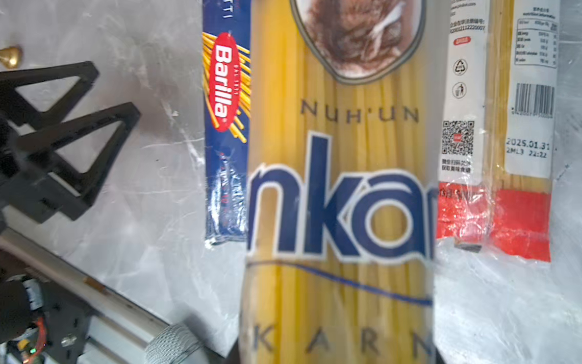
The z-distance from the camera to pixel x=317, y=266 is 6.3 cm.
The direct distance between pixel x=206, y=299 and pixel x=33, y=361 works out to 26.6 cm.
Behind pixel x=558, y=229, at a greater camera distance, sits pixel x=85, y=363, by 23.5 cm.
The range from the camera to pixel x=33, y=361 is 49.5 cm.
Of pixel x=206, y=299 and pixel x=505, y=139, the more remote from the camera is pixel x=206, y=299.
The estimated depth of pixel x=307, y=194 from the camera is 6.6 cm.
